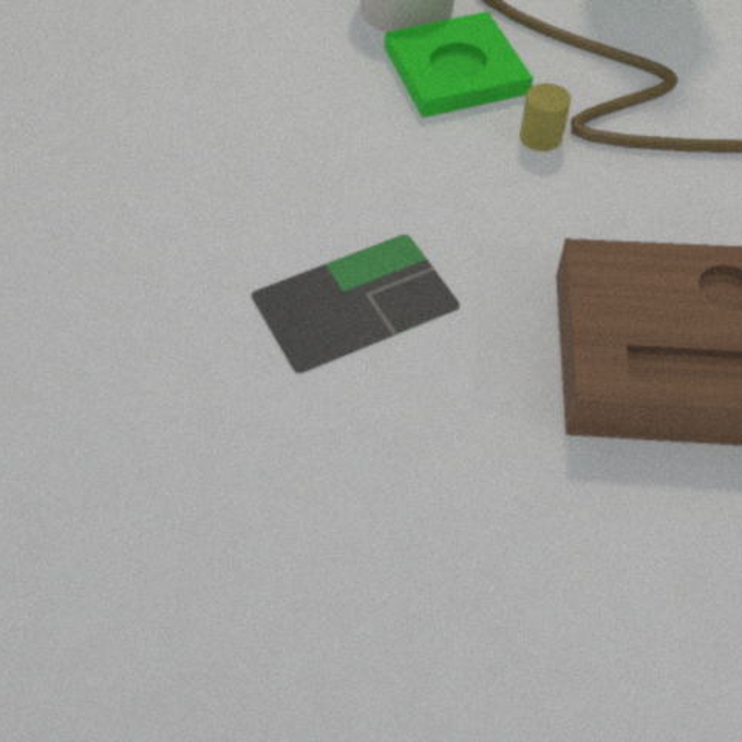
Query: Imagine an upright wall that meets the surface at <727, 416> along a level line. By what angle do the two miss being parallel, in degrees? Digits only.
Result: 2
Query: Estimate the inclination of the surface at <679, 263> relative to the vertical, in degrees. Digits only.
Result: 90
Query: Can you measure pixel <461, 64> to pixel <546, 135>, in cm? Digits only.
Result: 7.9
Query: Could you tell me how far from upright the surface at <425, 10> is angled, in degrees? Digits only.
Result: 3
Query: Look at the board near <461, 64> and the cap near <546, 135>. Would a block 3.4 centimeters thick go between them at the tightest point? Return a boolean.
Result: False
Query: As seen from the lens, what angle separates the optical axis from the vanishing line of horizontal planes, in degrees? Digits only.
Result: 54
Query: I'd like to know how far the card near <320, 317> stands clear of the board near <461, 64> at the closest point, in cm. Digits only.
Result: 8.9
